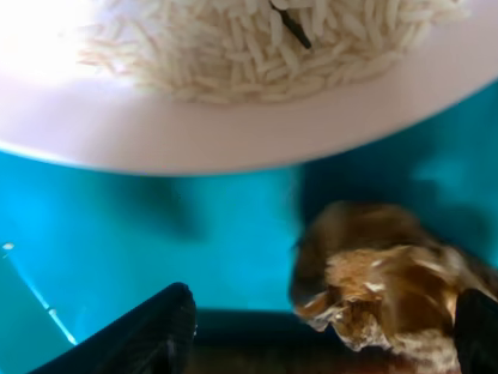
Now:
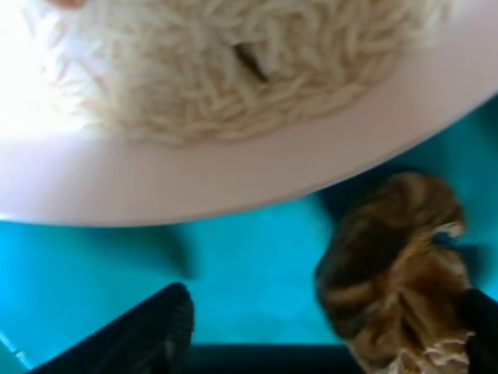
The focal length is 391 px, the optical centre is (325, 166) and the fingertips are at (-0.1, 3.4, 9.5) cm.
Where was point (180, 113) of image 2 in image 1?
[226, 75]
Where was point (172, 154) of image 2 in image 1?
[217, 113]
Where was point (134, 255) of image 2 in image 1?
[152, 215]
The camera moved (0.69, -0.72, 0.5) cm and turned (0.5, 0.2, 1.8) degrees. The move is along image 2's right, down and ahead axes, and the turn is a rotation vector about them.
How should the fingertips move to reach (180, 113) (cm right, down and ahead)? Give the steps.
Same point in image 1: (226, 75)
Lens distortion: small
Corrected for the turn = (226, 75) rotated by (-0.5, -0.2, -1.8) degrees = (222, 82)
Parallax in x = 222 - 180 = 42 px
Pixels from centre = 222 - 325 = -103 px
Depth = (focal length · move right - pixels from centre · move ahead) / parallax = (391 · 0.69 - (-103) · 0.5) / 42 = (269.79 - (-51.5)) / 42 = 321.29 / 42 = 7.6 cm
Right of the camera = (x - centre x) · depth / focal length = (180 - 325) · 7.6 / 391 = -2.8 cm
Down from the camera = (y - centre y) · depth / focal length = (113 - 166) · 7.6 / 391 = -1.0 cm
From the fingertips = (right, down, depth) - fingertips = (-2.8, -1.0, 7.6) - (-0.1, 3.4, 9.5) = (-2.7, -4.4, -1.9) cm
Between the fingers? no
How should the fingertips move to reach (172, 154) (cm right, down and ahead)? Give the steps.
Same point in image 1: (217, 113)
Lens distortion: small
Corrected for the turn = (217, 113) rotated by (-0.5, -0.2, -1.8) degrees = (214, 120)
Parallax in x = 214 - 172 = 42 px
Pixels from centre = 214 - 325 = -111 px
Depth = (focal length · move right - pixels from centre · move ahead) / parallax = (391 · 0.69 - (-111) · 0.5) / 42 = (269.79 - (-55.5)) / 42 = 325.29 / 42 = 7.7 cm
Right of the camera = (x - centre x) · depth / focal length = (172 - 325) · 7.7 / 391 = -3.0 cm
Down from the camera = (y - centre y) · depth / focal length = (154 - 166) · 7.7 / 391 = -0.2 cm
From the fingertips = (right, down, depth) - fingertips = (-3.0, -0.2, 7.7) - (-0.1, 3.4, 9.5) = (-2.9, -3.6, -1.8) cm
Between the fingers? no
